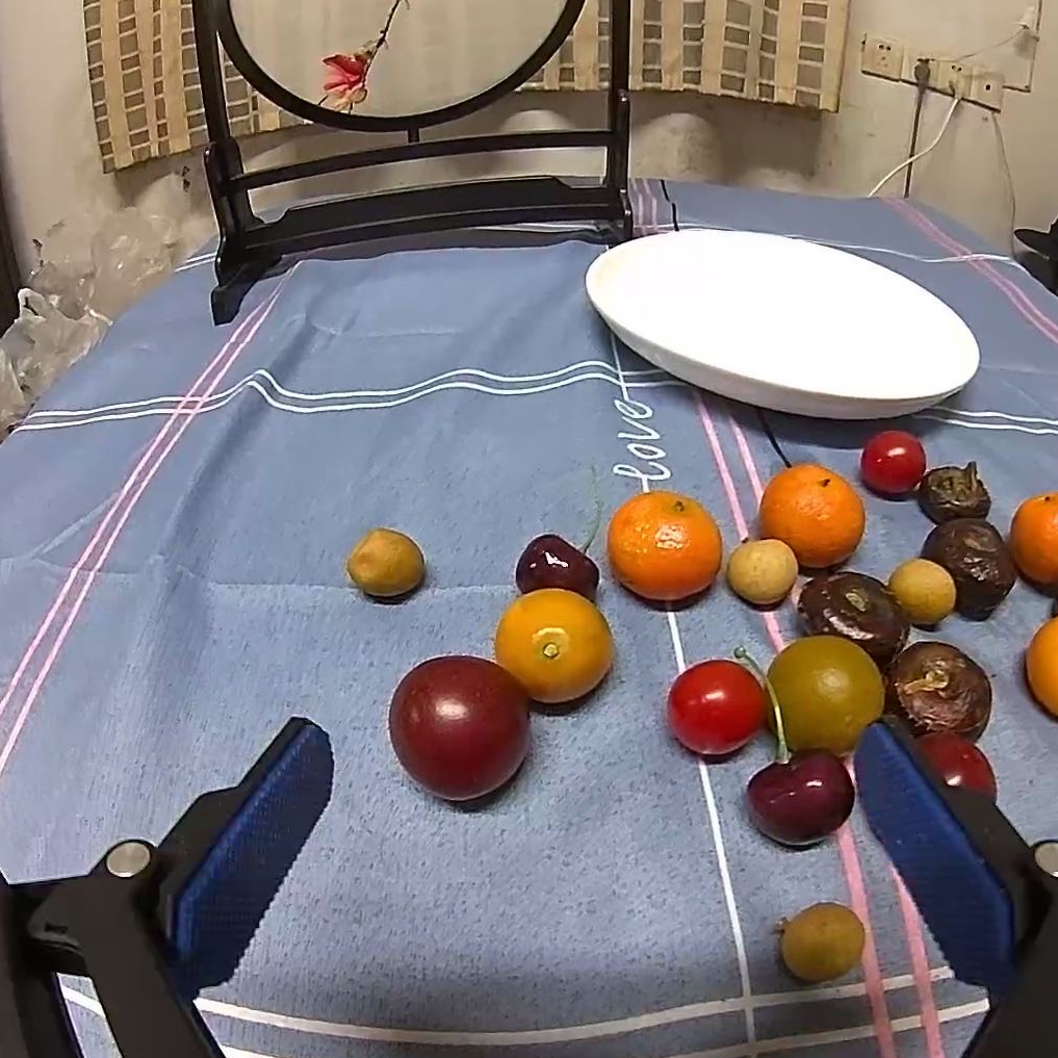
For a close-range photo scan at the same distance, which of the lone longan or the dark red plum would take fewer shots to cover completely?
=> The lone longan.
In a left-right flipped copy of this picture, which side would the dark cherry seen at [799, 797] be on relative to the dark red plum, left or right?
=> Left.
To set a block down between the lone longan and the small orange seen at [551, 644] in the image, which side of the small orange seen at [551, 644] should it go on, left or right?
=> Right.
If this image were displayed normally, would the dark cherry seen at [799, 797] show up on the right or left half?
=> Right.
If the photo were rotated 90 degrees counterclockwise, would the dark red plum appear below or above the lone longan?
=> Below.
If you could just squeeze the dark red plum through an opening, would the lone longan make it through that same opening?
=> Yes.
